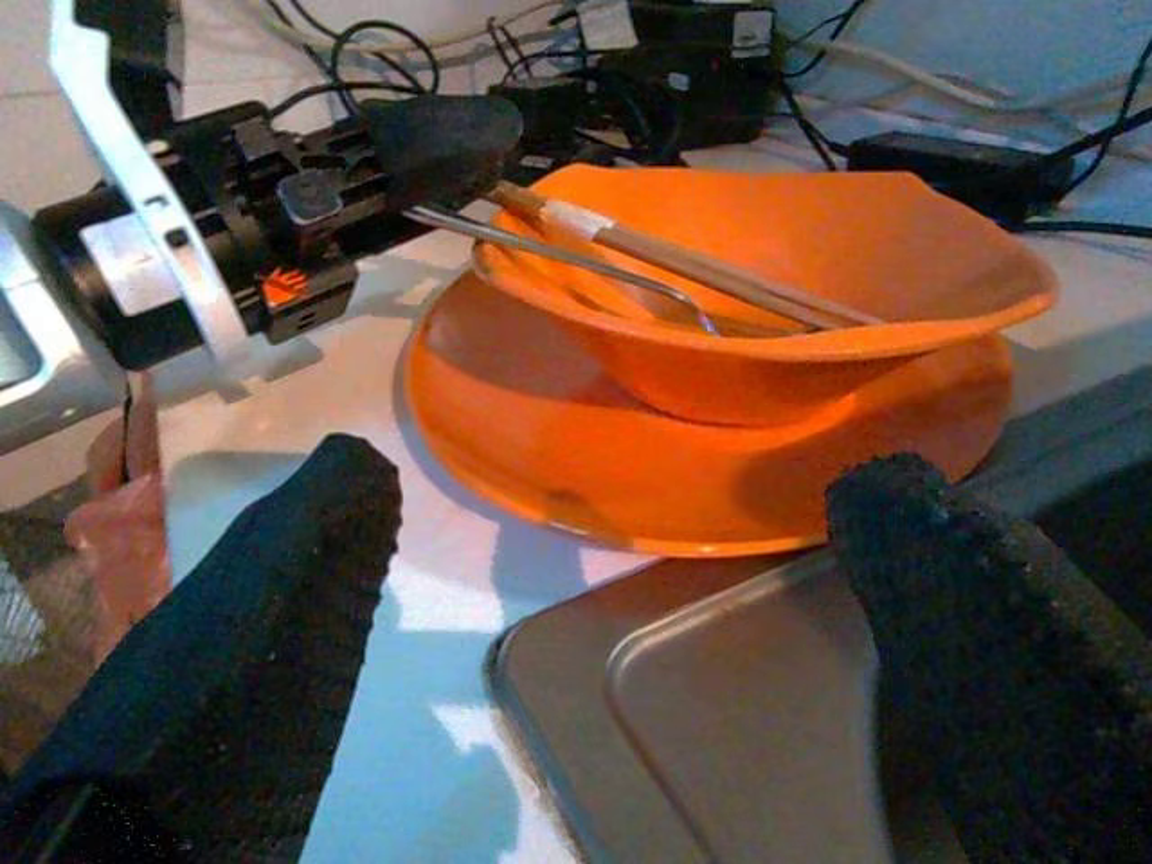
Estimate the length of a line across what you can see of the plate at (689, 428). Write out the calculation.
Real size ≈ 18.6 cm
Endpoints: (406, 395), (978, 462)
Apparent size = √((978 − 406)² + (462 − 395)²) = 576 px
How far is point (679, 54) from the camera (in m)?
0.588
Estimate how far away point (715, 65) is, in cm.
59.1
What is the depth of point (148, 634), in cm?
6.3
